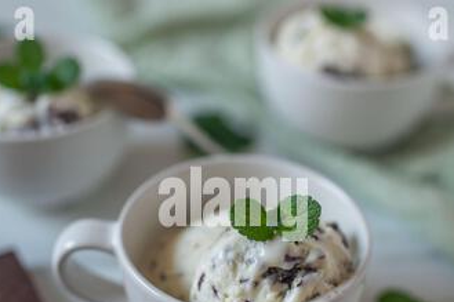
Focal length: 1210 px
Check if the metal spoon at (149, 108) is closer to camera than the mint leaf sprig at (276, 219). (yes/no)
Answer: no
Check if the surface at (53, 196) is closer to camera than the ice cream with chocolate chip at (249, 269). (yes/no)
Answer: no
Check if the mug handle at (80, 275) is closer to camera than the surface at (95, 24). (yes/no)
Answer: yes
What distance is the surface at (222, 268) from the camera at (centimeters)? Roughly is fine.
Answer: 49 centimeters
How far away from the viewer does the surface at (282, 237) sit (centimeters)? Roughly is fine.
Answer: 50 centimeters
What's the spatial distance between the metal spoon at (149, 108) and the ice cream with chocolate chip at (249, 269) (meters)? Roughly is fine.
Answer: 0.15 meters
